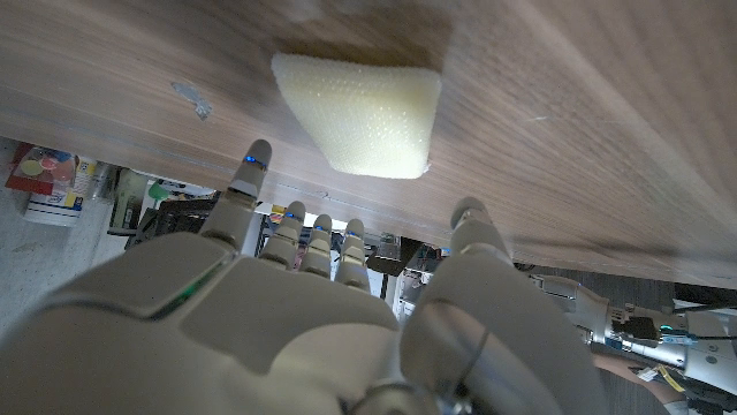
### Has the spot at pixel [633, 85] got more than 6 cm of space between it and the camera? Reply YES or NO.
YES

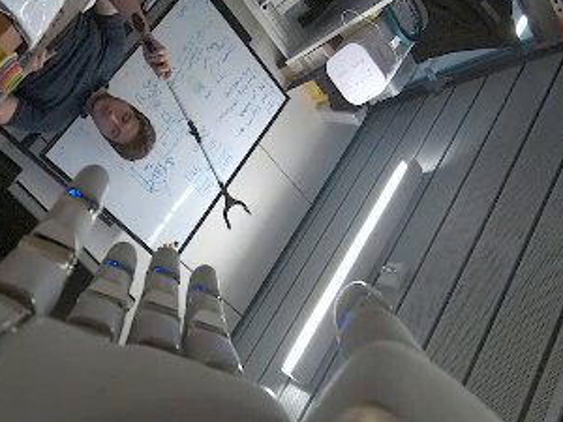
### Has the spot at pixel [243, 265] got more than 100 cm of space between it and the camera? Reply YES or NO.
YES

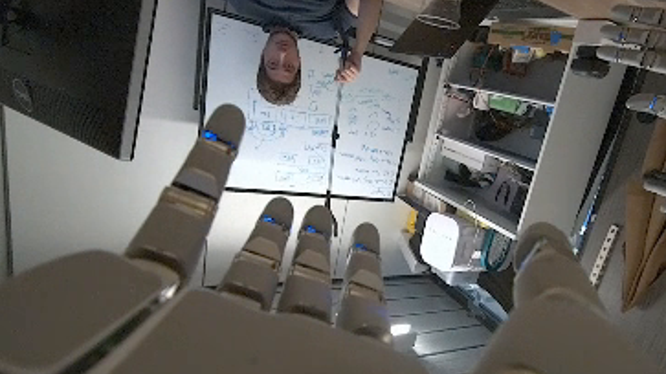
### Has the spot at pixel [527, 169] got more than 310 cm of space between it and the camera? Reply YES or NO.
NO

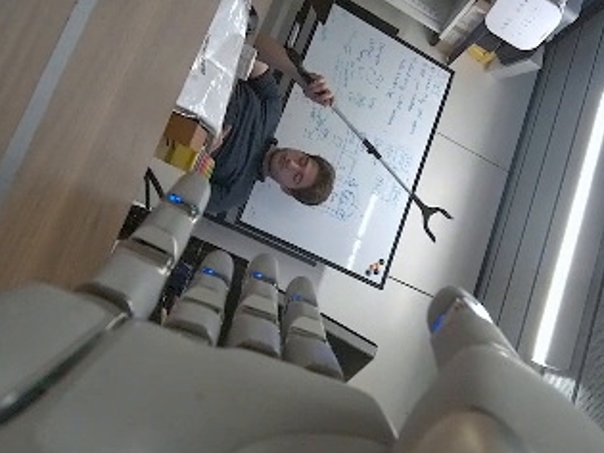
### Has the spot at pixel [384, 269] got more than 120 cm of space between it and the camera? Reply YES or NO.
YES

